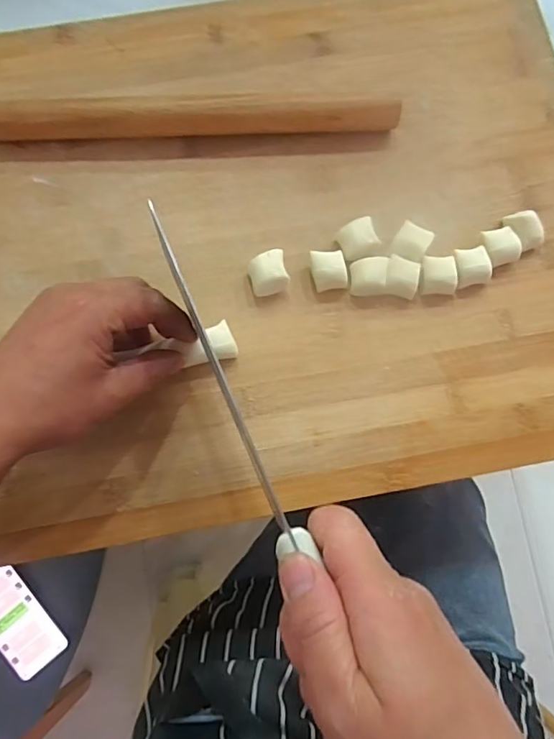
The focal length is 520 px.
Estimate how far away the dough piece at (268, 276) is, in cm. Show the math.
Opposite edges: (263, 252), (273, 295)
Actual size ≈ 3.1 cm
Size in pixels = √((273 − 263)² + (295 − 252)²) = 44 px
Distance = focal length × actual size ÷ size in pixels = 520 × 3.1 ÷ 44 = 36.6 cm
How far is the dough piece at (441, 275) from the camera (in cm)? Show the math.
Opposite edges: (439, 256), (439, 295)
Actual size ≈ 2.7 cm
Size in pixels = 295 − 256 = 39 px
Distance = focal length × actual size ÷ size in pixels = 520 × 2.7 ÷ 39 = 36.0 cm
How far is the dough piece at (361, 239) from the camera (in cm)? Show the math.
Opposite edges: (335, 241), (373, 225)
Actual size ≈ 2.9 cm
Size in pixels = √((373 − 335)² + (241 − 225)²) = 41 px
Distance = focal length × actual size ÷ size in pixels = 520 × 2.9 ÷ 41 = 36.8 cm
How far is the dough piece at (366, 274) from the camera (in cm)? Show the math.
Opposite edges: (369, 257), (369, 296)
Actual size ≈ 2.7 cm
Size in pixels = 296 − 257 = 39 px
Distance = focal length × actual size ÷ size in pixels = 520 × 2.7 ÷ 39 = 36.0 cm
